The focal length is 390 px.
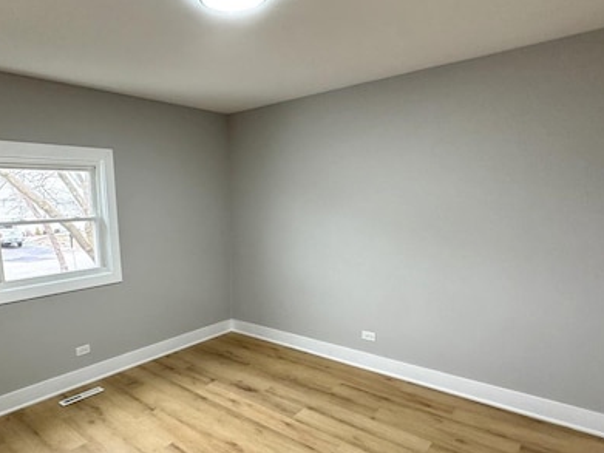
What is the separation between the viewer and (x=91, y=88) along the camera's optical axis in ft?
9.76

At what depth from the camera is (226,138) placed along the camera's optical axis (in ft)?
14.2

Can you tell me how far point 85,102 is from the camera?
9.63 feet

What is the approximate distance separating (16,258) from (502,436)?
11.8ft

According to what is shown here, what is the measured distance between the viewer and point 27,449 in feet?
6.57

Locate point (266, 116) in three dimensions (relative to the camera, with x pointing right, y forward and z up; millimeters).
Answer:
(-412, 4022, 1076)

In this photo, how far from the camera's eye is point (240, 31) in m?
2.20

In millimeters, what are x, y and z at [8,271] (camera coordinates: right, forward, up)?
(-2208, 2514, -330)

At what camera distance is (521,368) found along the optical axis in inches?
115

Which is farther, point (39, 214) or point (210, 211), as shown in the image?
point (210, 211)

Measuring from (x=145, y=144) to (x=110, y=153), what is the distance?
1.27ft

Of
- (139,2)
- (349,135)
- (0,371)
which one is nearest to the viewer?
(139,2)

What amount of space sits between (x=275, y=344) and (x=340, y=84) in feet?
8.40

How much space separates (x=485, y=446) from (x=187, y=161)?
3.31 metres

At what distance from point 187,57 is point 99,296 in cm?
202

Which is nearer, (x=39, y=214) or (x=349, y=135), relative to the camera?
(x=39, y=214)

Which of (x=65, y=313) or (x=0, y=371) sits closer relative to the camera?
(x=0, y=371)

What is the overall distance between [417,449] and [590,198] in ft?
6.02

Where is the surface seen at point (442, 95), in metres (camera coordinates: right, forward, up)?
(0.95, 3.15, 0.91)

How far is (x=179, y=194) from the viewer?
375 centimetres

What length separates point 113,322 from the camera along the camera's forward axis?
124 inches

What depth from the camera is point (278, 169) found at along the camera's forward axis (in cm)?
396

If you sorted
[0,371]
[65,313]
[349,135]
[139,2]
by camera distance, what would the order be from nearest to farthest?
[139,2] → [0,371] → [65,313] → [349,135]
